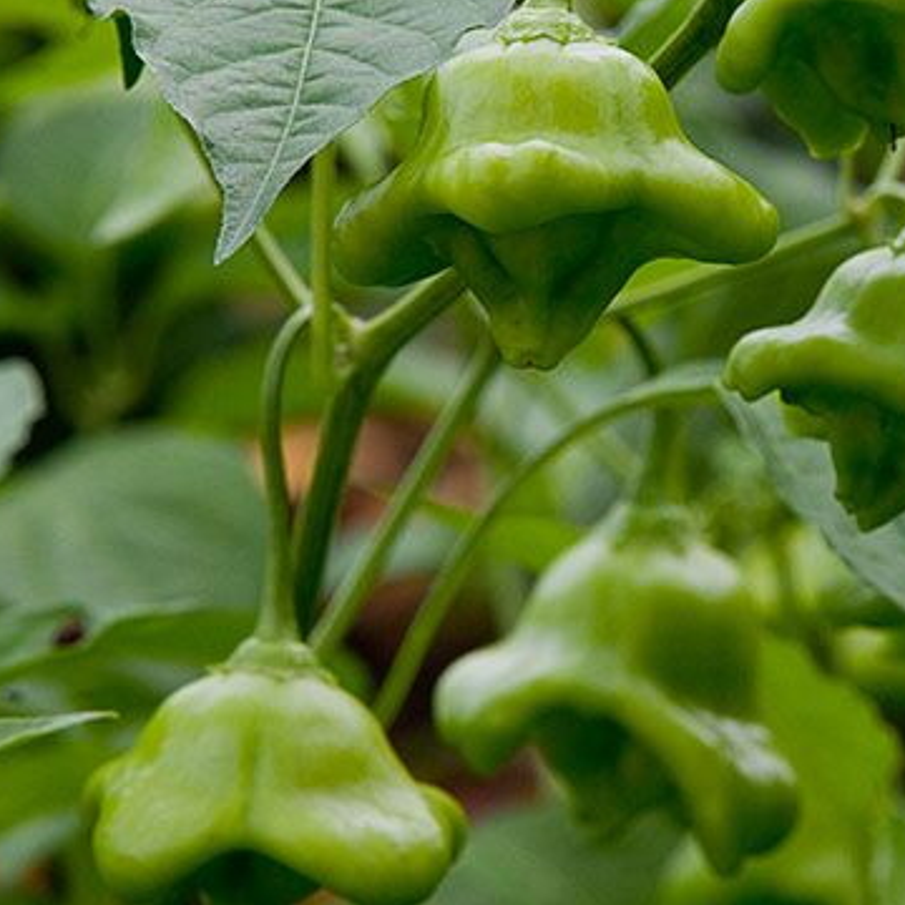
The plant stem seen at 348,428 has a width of 0.5 cm.
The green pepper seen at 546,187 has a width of 5.0 cm.
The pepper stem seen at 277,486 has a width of 0.3 cm.
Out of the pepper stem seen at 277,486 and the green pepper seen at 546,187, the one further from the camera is the pepper stem.
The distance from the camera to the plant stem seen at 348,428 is 52.0 cm.
